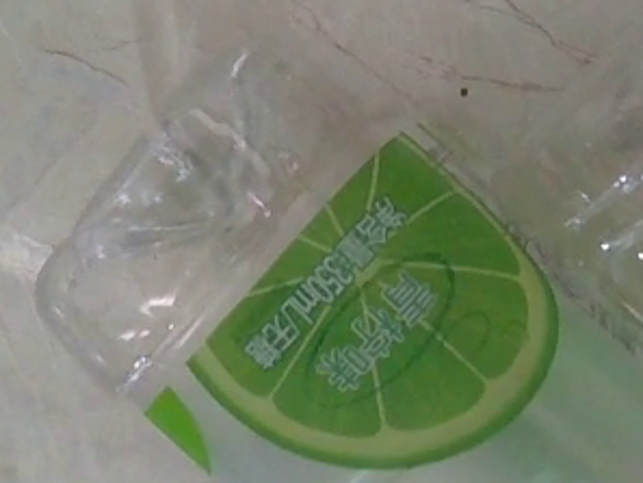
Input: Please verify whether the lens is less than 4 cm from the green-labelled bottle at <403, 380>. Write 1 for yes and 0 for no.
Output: 0
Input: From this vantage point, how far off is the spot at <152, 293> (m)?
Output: 0.116 m
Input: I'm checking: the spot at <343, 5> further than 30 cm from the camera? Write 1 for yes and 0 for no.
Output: 0
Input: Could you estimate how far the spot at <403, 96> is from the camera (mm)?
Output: 156 mm
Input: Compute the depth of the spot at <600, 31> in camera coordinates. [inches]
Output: 5.7 in
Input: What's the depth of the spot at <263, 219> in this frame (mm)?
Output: 110 mm
